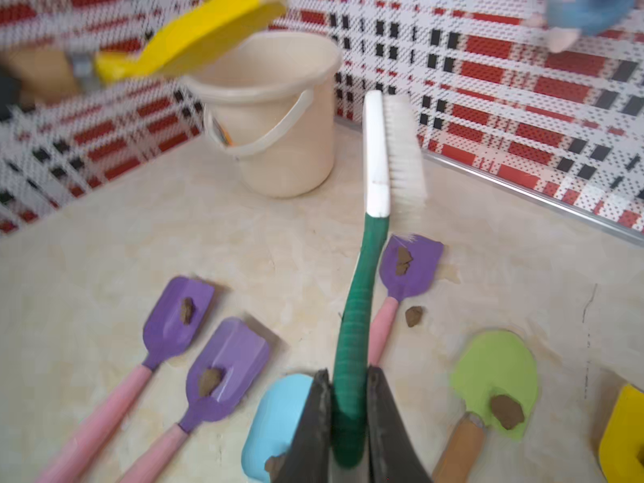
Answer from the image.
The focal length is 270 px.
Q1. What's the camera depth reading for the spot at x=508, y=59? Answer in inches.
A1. 14.8 in from the camera.

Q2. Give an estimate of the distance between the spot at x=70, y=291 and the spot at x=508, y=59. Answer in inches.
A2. Roughly 27.9 in.

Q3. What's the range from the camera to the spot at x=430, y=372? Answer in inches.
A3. It's about 11.1 in away.

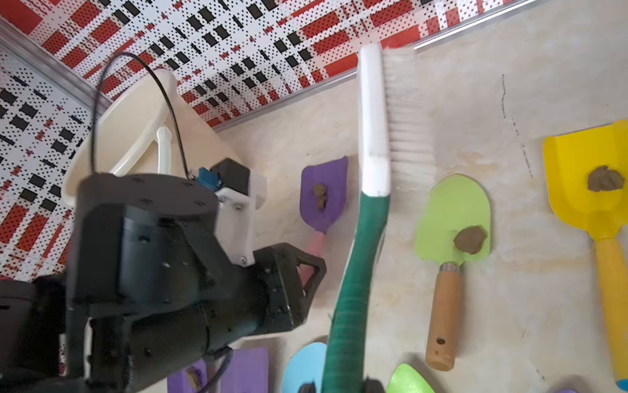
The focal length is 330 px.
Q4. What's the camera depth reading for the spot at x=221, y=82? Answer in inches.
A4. 28.3 in from the camera.

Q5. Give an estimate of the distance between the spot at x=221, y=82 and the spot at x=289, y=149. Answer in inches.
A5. Roughly 10.1 in.

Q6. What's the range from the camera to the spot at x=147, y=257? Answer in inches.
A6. It's about 7.2 in away.

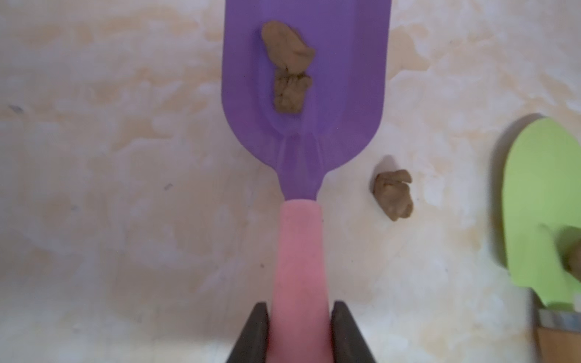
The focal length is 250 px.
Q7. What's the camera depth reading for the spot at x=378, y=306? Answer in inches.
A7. 5.1 in from the camera.

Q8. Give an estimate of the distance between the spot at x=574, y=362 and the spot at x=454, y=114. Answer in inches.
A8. Roughly 5.1 in.

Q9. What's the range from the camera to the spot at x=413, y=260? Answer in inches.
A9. It's about 5.3 in away.

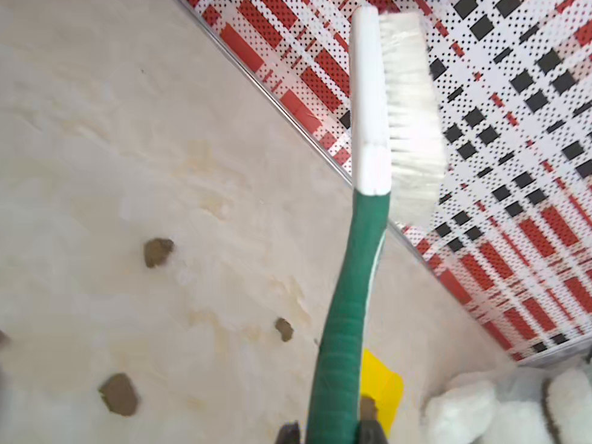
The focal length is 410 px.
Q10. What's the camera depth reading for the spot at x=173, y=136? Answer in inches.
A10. 15.8 in from the camera.

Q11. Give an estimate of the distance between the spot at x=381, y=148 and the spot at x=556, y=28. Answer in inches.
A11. Roughly 17.8 in.

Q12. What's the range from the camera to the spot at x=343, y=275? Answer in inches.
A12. It's about 4.1 in away.

